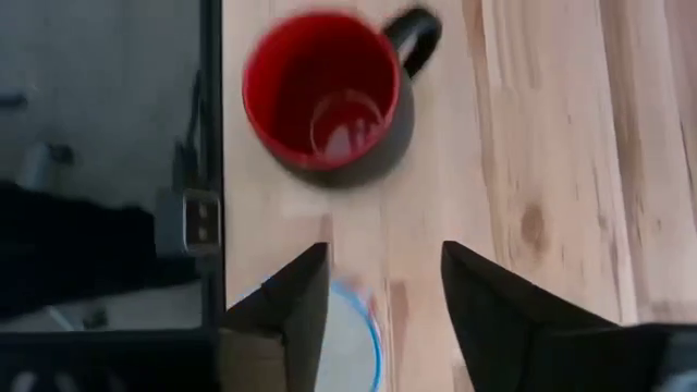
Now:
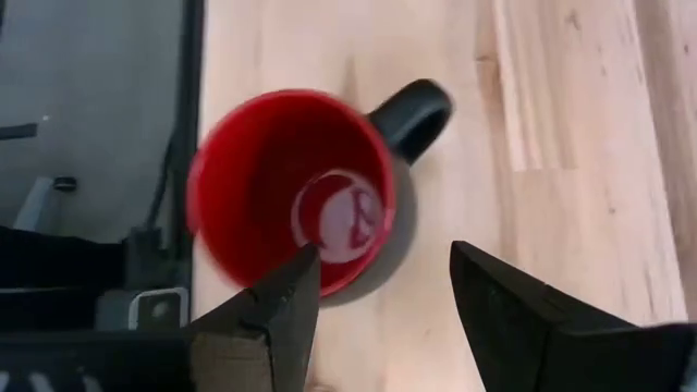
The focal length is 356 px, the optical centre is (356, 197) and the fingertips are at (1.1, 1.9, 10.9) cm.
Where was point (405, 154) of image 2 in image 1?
[407, 69]
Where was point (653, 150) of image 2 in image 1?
[604, 71]
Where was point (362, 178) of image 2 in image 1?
[367, 96]
